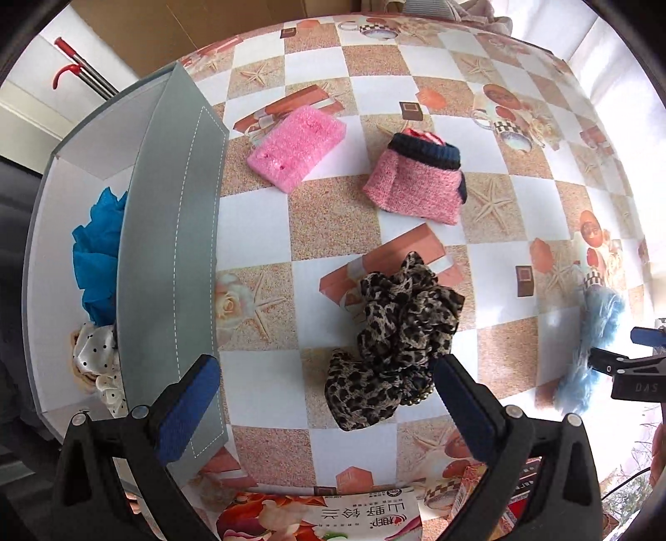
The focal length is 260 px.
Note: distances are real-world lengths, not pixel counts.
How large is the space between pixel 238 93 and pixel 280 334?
0.818 feet

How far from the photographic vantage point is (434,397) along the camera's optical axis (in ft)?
0.537

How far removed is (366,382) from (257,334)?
88 millimetres

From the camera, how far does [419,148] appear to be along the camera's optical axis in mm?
133

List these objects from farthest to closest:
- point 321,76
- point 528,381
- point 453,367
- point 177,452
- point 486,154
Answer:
1. point 321,76
2. point 486,154
3. point 528,381
4. point 453,367
5. point 177,452

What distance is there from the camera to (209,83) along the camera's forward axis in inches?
8.37

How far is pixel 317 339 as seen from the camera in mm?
177

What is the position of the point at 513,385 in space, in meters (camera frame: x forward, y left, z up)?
(0.157, -0.153, -0.083)

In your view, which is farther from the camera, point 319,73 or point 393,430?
point 319,73

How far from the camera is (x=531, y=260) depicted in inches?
6.44

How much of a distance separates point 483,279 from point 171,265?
0.214 meters

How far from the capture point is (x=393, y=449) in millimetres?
163

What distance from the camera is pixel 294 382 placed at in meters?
0.176

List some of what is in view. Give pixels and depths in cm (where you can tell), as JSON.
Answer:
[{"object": "blue cloth", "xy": [98, 254]}, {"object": "grey box", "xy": [175, 250], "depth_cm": 13.6}, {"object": "polka-dot scrunchie", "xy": [94, 358]}, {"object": "leopard scrunchie", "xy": [396, 337], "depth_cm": 13.6}, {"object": "counter", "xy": [333, 217], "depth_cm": 18.4}, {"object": "printed packet", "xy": [333, 516]}]

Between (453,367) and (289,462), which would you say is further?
(289,462)

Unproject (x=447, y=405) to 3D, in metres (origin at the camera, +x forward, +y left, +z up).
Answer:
(0.088, -0.050, -0.050)

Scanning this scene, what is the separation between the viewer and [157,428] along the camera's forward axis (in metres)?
0.056

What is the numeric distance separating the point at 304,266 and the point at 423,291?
0.282ft
